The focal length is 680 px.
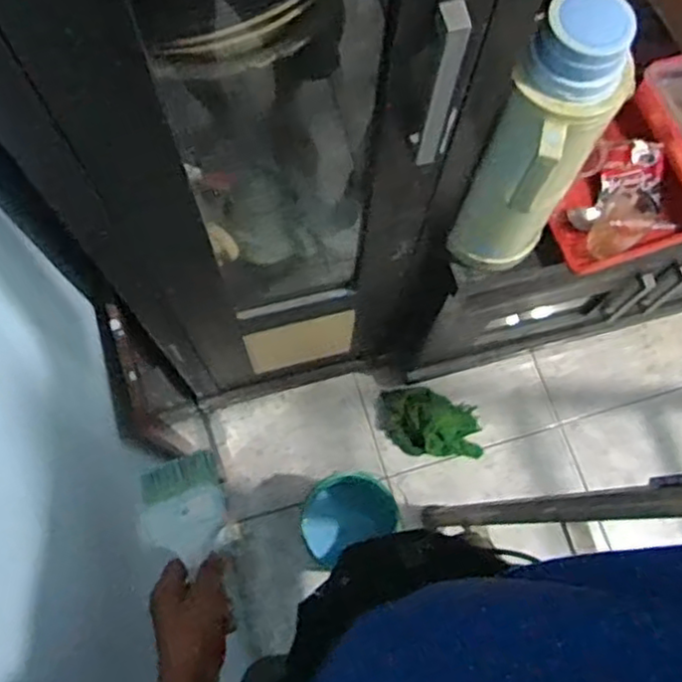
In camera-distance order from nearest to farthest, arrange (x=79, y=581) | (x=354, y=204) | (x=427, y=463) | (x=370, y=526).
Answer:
1. (x=79, y=581)
2. (x=354, y=204)
3. (x=370, y=526)
4. (x=427, y=463)

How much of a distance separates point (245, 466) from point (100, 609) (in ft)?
2.782

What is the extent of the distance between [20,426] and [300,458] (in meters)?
0.957

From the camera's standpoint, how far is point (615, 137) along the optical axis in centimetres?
97.5

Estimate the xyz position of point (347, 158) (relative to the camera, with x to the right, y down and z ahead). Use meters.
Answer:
(0.008, -0.227, 0.847)

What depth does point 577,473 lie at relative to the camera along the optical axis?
4.826 feet

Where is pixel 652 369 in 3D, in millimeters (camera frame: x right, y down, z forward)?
(711, 65, 1556)

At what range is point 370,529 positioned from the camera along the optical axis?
128.7 centimetres

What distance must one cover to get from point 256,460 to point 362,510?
29.8cm

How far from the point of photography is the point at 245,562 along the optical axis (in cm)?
143.3

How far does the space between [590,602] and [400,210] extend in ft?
1.933

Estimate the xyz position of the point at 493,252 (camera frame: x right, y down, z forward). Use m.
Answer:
(0.204, -0.119, 0.909)

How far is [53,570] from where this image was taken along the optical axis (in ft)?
1.827

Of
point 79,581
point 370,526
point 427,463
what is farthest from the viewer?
point 427,463

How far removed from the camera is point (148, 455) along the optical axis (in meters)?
0.903

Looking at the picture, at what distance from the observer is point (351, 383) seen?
1.536 metres

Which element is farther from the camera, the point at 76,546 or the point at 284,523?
the point at 284,523

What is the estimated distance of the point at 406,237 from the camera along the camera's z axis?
930 millimetres

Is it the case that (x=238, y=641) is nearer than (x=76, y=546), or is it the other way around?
(x=76, y=546)

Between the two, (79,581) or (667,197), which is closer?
(79,581)

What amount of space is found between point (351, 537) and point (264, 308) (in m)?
0.508

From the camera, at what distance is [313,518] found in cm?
130.1

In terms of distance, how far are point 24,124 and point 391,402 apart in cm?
108.7
